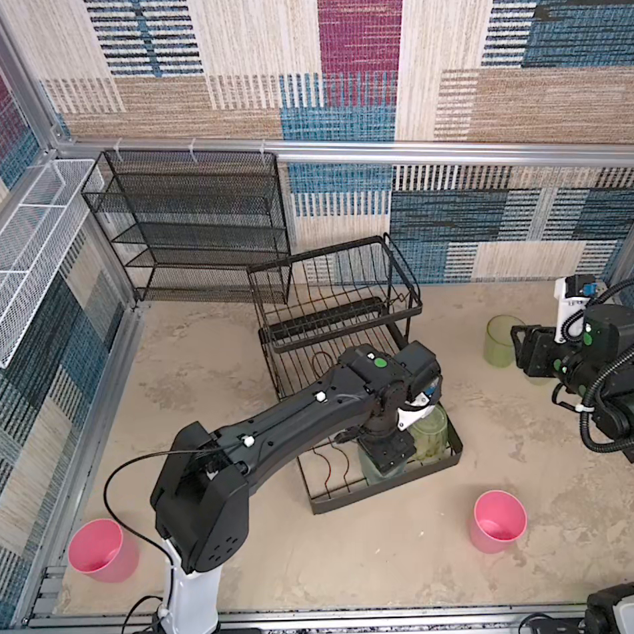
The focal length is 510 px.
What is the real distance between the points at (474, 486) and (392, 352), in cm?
31.9
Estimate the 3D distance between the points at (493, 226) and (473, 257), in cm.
9.3
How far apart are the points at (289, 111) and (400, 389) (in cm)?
60.1
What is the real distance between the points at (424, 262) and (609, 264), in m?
0.453
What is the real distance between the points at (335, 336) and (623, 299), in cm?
81.6
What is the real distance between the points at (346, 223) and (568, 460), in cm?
67.4
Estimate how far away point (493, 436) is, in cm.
98.6
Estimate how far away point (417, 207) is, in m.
1.114
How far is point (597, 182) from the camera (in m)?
1.067
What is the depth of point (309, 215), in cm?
112.0
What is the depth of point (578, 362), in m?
0.647
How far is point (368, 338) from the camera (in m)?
1.109
